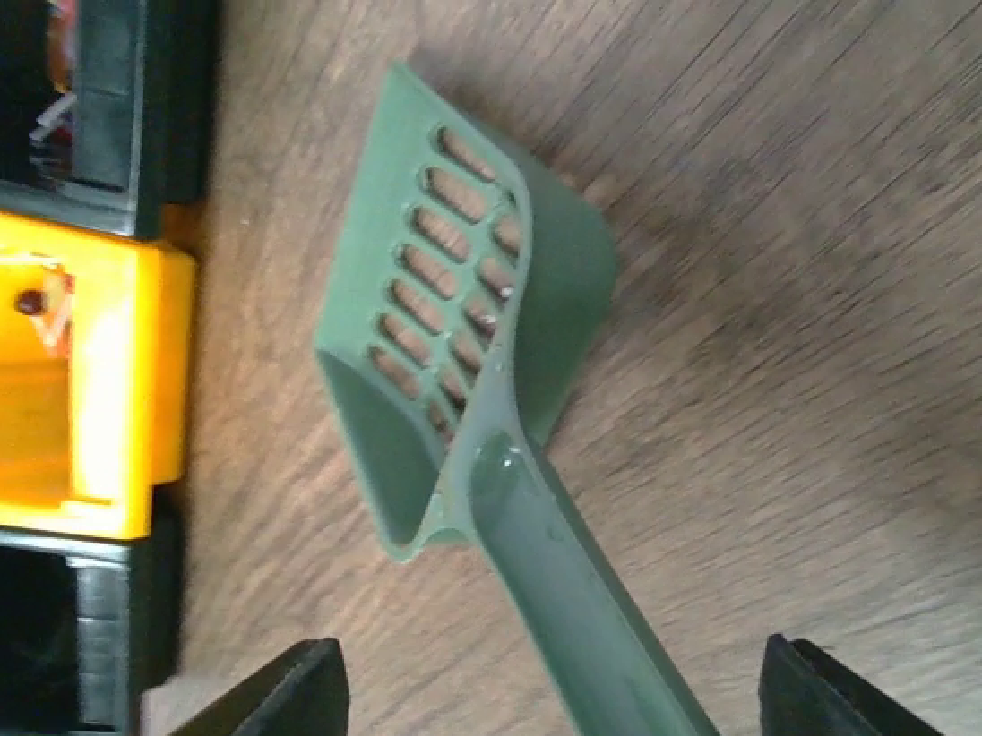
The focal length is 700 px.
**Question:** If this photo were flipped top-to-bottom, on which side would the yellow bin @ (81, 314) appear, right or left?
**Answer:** Left

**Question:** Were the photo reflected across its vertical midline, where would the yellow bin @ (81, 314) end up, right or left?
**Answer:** Right

